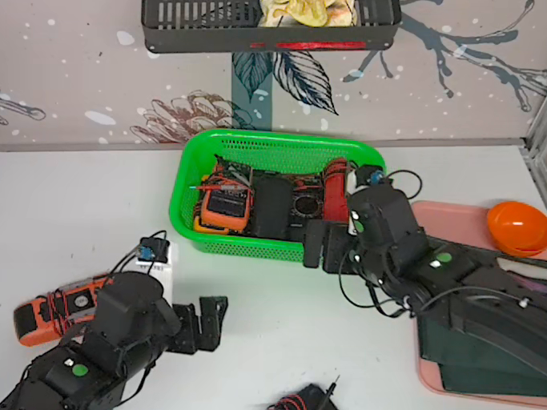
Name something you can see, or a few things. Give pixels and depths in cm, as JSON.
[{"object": "knife on board", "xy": [541, 269], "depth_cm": 101.7}, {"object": "orange bowl", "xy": [516, 227], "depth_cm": 105.4}]
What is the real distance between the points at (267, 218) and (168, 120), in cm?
35.5
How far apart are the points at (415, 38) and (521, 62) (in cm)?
23.4
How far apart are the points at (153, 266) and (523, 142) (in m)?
0.94
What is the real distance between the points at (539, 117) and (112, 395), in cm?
105.3
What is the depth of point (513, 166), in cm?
121.9
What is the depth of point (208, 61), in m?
1.14
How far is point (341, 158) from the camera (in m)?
1.10
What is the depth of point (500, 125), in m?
1.24
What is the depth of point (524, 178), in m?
1.19
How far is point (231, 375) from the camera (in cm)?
90.9
